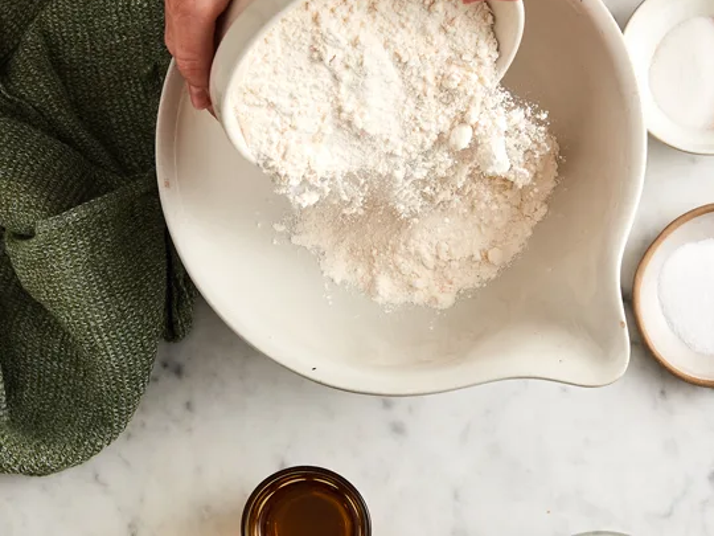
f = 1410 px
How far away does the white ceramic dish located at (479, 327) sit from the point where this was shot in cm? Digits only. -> 86.9
